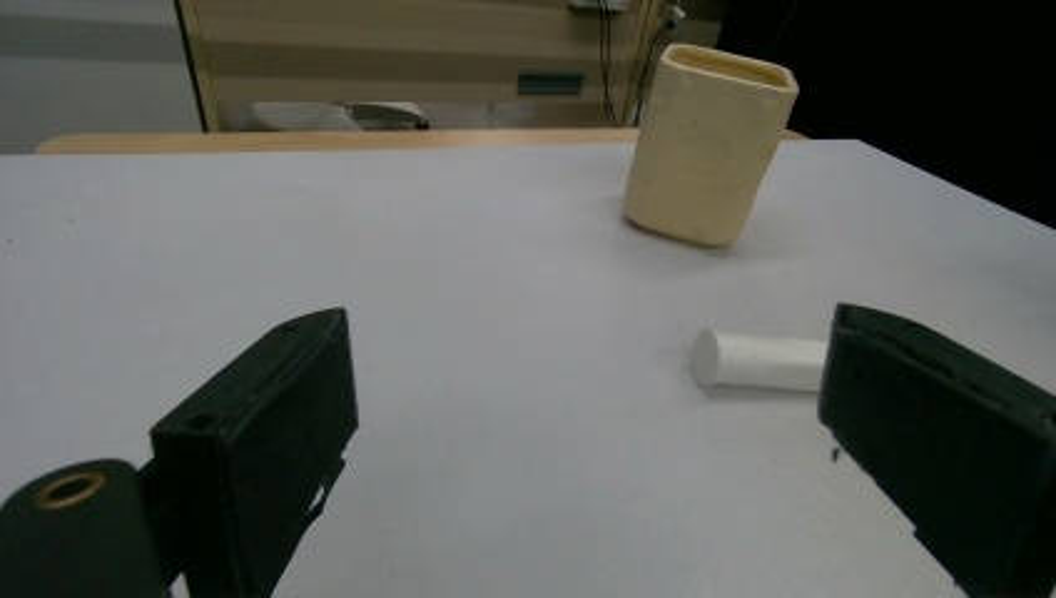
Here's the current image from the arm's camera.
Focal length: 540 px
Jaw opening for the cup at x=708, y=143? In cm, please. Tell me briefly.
Around 7.9 centimeters, I'd say.
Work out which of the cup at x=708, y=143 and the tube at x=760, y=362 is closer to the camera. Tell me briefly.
The tube, by the look of it.
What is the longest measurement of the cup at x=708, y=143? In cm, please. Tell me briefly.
About 12.9 centimeters.
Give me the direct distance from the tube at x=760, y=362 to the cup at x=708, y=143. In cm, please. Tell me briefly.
Roughly 14.4 centimeters in a straight line.
